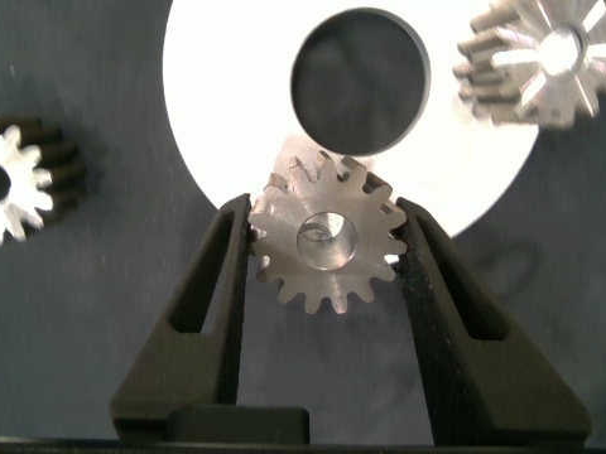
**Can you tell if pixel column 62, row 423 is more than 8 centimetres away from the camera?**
Yes.

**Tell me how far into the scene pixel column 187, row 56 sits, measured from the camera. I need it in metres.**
That's 0.136 metres.

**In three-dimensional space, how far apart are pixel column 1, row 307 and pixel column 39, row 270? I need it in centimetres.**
Roughly 2.5 centimetres.

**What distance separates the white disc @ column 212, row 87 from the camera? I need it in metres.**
I'd say 0.139 metres.

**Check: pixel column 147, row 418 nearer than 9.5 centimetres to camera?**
Yes.

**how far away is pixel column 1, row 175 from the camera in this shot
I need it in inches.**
Looks like 5.0 inches.

